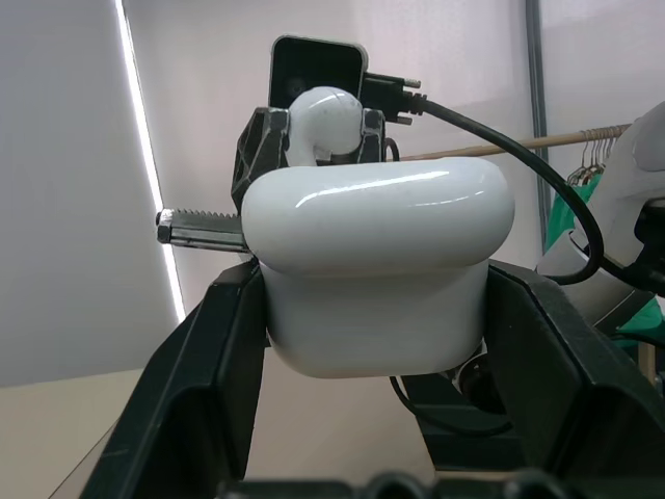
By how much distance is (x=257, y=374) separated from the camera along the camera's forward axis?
87mm

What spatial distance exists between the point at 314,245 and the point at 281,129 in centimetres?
8.5

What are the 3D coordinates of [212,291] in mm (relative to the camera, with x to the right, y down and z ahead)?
(-24, 8, 81)

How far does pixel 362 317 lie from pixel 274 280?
21 millimetres

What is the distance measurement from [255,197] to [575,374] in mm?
60

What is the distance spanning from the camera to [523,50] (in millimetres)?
1051

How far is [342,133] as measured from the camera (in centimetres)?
15.1

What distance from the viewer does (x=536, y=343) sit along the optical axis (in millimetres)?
70

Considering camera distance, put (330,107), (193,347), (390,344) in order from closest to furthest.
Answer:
(193,347)
(390,344)
(330,107)

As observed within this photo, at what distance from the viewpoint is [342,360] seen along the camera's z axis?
93 millimetres

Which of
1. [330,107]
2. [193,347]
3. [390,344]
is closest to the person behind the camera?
[193,347]

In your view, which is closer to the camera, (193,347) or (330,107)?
(193,347)

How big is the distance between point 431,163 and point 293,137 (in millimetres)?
82

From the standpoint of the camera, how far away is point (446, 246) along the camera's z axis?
74 mm

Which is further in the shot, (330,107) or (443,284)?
(330,107)

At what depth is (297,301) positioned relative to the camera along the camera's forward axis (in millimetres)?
88

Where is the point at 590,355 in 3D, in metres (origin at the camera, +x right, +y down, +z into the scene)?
(0.039, 0.016, 0.062)

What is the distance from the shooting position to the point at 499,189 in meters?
0.075

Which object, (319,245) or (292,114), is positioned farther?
(292,114)

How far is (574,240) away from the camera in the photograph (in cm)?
28.1

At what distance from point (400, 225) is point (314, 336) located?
3.4 cm

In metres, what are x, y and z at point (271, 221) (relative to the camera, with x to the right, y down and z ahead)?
(-0.011, -0.005, 0.074)
